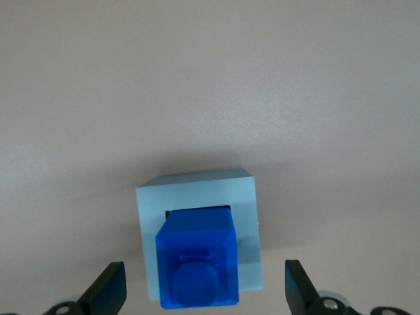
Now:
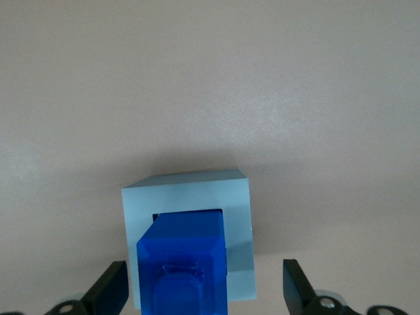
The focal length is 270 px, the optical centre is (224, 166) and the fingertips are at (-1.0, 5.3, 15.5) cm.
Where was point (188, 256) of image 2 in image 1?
[203, 247]
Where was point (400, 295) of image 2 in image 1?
[399, 286]
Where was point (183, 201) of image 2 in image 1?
[193, 198]
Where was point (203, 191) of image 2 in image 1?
[211, 189]
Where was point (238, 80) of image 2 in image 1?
[241, 84]
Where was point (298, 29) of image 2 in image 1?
[297, 35]
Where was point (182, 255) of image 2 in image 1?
[198, 246]
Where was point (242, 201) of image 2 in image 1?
[249, 198]
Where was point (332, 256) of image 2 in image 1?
[333, 250]
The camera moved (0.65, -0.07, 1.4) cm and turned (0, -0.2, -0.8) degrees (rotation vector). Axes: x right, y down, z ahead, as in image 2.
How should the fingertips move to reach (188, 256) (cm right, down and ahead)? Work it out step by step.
In image 1: (203, 247)
Lens distortion: small
Corrected for the turn = (203, 247) rotated by (0, 0.2, 0.8) degrees = (203, 247)
Parallax in x = 203 - 188 = 15 px
Pixels from centre = 203 - 224 = -21 px
Depth = (focal length * move right - pixels from centre * move ahead) / parallax = (270 * 0.65 - (-21) * 1.4) / 15 = (175.5 - (-29.4)) / 15 = 204.9 / 15 = 13.7 cm
Right of the camera = (x - centre x) * depth / focal length = (188 - 224) * 13.7 / 270 = -1.8 cm
Down from the camera = (y - centre y) * depth / focal length = (256 - 166) * 13.7 / 270 = 4.6 cm
From the fingertips = (right, down, depth) - fingertips = (-1.8, 4.6, 13.7) - (-1.0, 5.3, 15.5) = (-0.8, -0.7, -1.8) cm
If I closed now, would that point be between the fingertips? maybe
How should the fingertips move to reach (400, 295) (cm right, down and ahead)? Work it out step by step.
In image 1: (399, 286)
Lens distortion: small
Corrected for the turn = (399, 286) rotated by (0, 0.2, 0.8) degrees = (399, 289)
Parallax in y = 289 - 295 = -6 px, too small to triangulate
Depth by eye ~ 29.1 cm
Right of the camera ~ 19.1 cm
Down from the camera ~ 14.1 cm
From the fingertips = (right, down, depth) - fingertips = (19.1, 14.1, 29.1) - (-1.0, 5.3, 15.5) = (20.1, 8.8, 13.6) cm
If I closed now, would that point be between the fingertips? no
